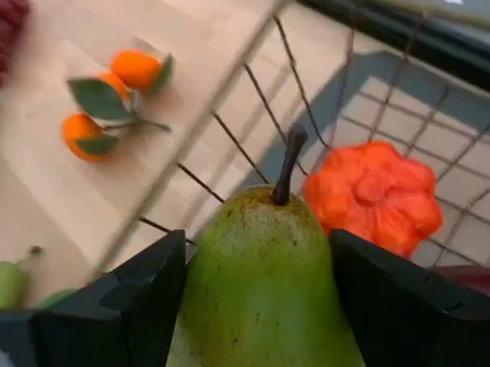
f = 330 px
**Question:** would the orange fruit at (135, 65) be more than 6.3 centimeters across
**Answer:** Nope

**Question:** If I'm looking through this camera, how far away is the pear at (261, 317)?
**Answer:** Approximately 8.0 centimeters.

**Question:** Could you estimate how far the orange fruit at (135, 65) is from the camera?
**Answer:** Close to 28.2 centimeters.

